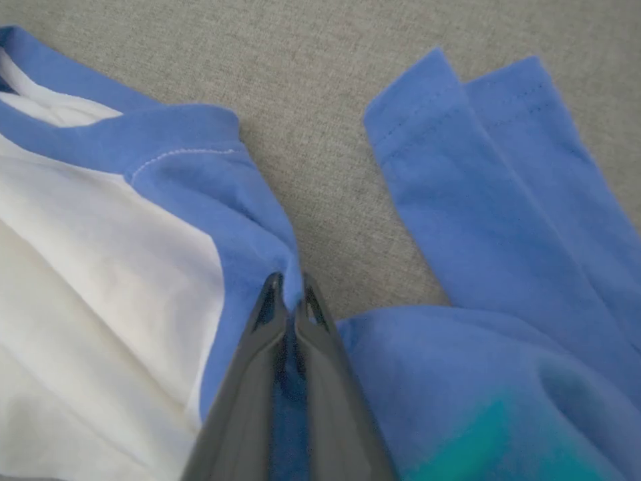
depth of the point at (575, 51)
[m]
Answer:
0.154
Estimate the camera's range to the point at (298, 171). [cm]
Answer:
14.2
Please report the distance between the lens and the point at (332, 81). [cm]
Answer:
15.1
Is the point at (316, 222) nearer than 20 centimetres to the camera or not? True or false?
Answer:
true
